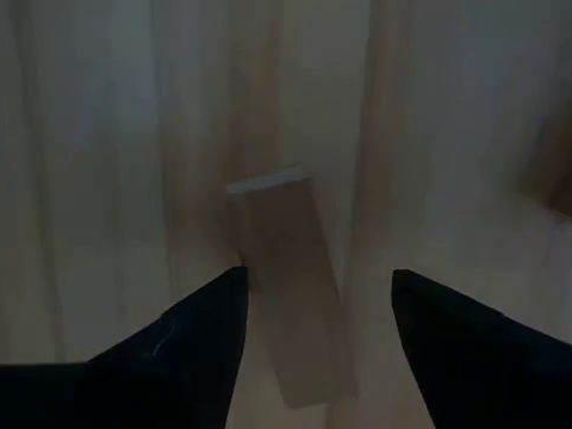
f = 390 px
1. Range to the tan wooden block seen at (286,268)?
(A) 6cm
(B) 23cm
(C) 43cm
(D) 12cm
D
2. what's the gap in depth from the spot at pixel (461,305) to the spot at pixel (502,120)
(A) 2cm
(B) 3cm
B
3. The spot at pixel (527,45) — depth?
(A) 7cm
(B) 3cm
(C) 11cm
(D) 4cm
C
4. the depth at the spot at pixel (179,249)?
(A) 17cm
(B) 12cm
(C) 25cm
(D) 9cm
B
